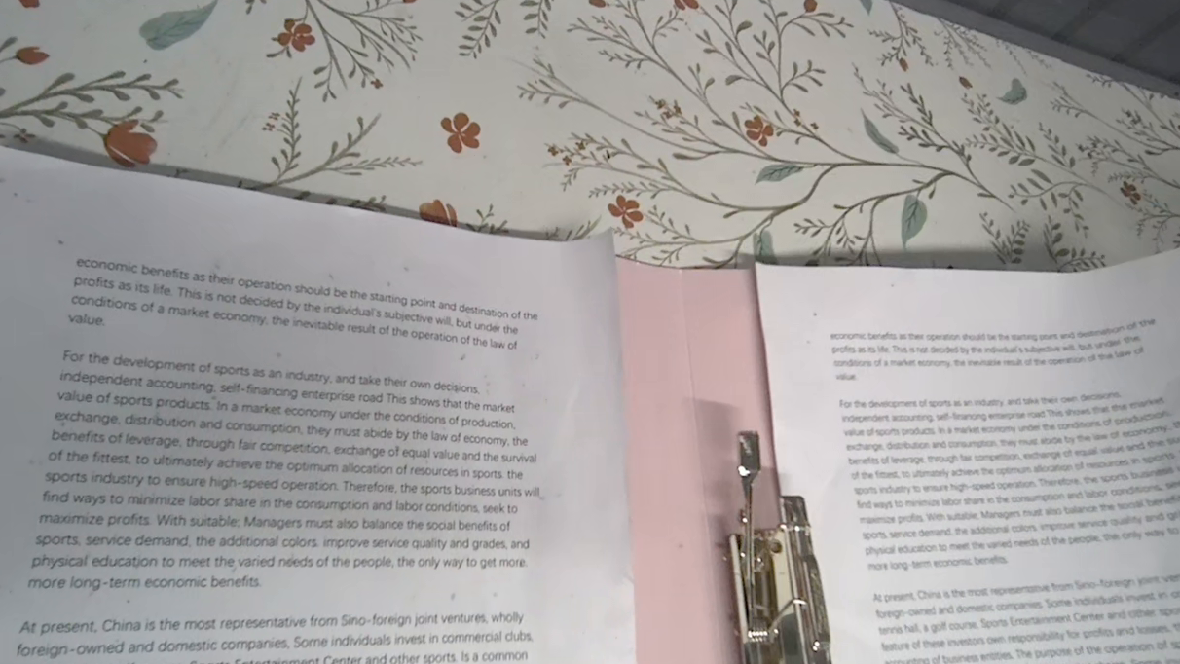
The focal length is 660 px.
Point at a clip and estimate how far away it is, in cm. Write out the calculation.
Pixel: (773, 556)
Edges: (741, 643), (829, 635)
Apparent size = √((829 − 741)² + (643 − 635)²) = 88 px
Actual size ≈ 3.2 cm
Distance = focal length × actual size / apparent size = 660 × 3.2 / 88 = 24.0 cm
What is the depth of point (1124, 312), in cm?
35.6
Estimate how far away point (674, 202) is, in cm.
28.7
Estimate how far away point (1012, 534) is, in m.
0.285
